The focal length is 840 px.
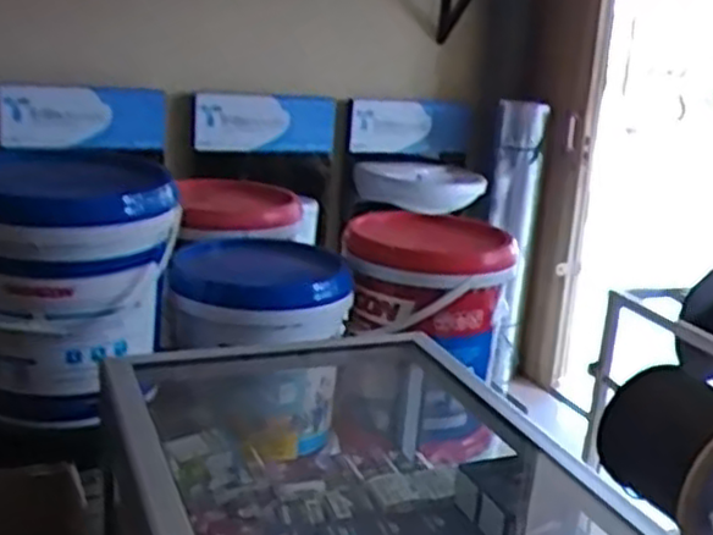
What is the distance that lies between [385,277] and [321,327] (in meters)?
0.17

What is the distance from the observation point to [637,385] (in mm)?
1963

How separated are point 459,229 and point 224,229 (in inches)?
20.36

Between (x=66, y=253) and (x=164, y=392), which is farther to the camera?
(x=164, y=392)

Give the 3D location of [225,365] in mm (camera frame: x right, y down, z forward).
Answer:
(-153, 115, 987)

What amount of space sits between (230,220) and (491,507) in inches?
41.77

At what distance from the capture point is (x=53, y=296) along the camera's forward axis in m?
1.16

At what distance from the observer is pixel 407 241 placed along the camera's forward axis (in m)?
1.74

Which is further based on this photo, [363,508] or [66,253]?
[66,253]

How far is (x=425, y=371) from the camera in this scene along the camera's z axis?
1.07 metres

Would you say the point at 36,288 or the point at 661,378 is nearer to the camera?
the point at 36,288

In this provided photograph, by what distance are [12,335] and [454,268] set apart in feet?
2.38

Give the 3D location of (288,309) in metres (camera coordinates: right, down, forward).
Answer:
(-0.109, 0.068, 1.362)

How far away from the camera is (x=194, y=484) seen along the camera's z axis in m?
0.97

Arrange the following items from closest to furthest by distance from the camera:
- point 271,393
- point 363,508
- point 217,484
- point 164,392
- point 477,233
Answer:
point 363,508
point 217,484
point 164,392
point 271,393
point 477,233

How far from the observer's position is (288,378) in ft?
4.56

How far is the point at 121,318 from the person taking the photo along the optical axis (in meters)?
1.22

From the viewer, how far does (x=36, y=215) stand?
3.799 ft

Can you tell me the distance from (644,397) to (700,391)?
5.40 inches

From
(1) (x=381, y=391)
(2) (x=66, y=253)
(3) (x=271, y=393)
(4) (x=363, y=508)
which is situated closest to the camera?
(4) (x=363, y=508)

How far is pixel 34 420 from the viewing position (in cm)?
123.8

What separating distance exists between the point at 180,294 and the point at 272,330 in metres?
0.16

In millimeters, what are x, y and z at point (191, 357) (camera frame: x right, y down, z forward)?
(-191, 104, 978)
